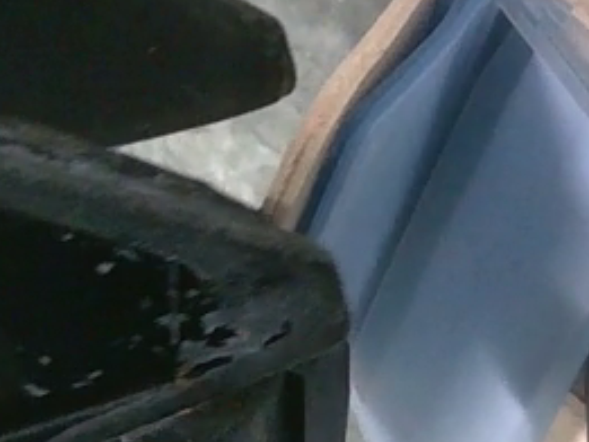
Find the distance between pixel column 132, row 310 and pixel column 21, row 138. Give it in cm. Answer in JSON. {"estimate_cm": 1.9}
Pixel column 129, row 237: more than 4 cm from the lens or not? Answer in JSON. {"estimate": true}
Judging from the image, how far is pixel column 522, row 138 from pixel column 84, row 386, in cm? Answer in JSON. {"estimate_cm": 8.4}
